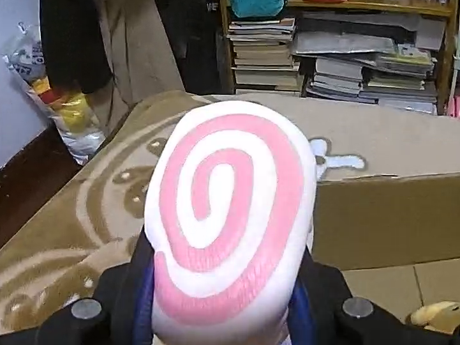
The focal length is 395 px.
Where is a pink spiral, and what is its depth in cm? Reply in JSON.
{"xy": [226, 234], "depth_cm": 9.9}
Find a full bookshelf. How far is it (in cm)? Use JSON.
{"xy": [333, 4], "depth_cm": 102.8}
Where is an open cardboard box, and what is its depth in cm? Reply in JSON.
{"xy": [418, 214], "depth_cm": 26.7}
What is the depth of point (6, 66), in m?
1.070
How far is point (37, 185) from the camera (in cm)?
123.6
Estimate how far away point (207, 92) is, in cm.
128.0
